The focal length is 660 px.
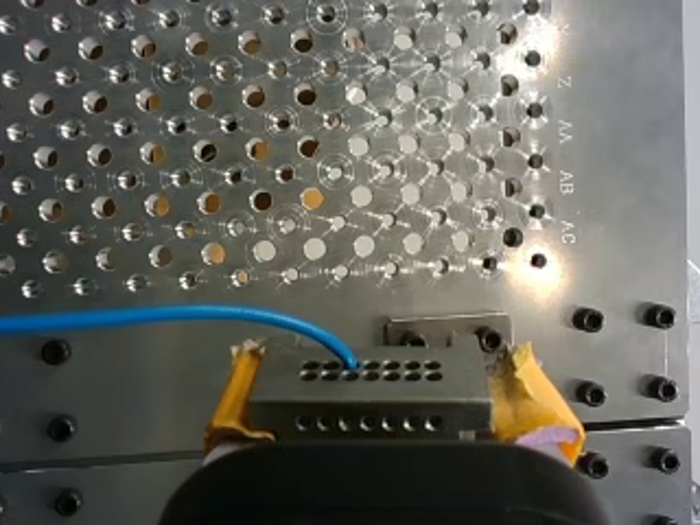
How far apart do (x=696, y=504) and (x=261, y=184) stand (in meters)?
0.244

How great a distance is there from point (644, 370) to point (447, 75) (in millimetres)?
145

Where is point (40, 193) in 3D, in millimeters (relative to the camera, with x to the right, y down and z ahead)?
(-118, -26, 259)

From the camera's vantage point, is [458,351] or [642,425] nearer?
[458,351]

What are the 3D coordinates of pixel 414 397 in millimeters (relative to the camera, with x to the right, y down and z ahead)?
(10, 22, 105)

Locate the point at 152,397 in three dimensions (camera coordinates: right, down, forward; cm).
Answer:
(-7.8, 5.3, 26.3)

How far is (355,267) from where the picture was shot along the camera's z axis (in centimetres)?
26.3

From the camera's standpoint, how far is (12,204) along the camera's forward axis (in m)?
0.259

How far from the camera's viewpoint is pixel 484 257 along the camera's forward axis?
0.265m

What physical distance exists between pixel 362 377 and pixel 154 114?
18.3cm

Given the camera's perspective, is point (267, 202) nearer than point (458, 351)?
No

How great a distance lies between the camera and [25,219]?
259 mm

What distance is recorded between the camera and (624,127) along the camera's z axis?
0.866 ft

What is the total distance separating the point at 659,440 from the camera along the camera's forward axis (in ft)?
0.884

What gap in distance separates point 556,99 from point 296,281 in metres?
0.127

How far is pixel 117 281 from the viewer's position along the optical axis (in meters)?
0.261

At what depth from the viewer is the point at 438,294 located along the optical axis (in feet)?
0.869

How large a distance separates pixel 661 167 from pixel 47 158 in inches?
9.54

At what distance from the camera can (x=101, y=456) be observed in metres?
0.265

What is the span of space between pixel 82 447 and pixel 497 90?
217mm
